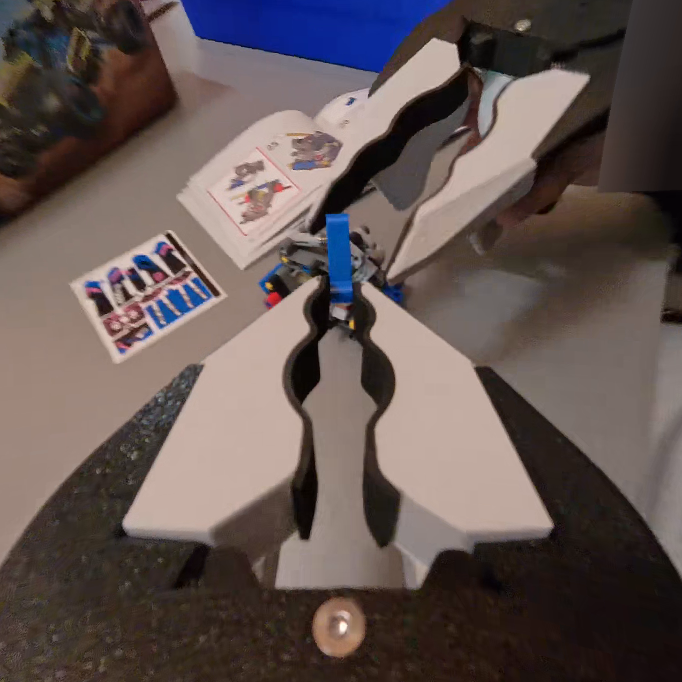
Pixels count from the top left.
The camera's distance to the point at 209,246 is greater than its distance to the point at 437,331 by 5.2 centimetres.
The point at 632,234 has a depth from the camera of 28.9 centimetres.
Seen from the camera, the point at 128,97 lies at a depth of 37.2 centimetres.
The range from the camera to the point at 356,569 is 20.0 centimetres.
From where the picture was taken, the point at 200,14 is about 45.7 centimetres away.
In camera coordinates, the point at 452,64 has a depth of 17.8 centimetres.
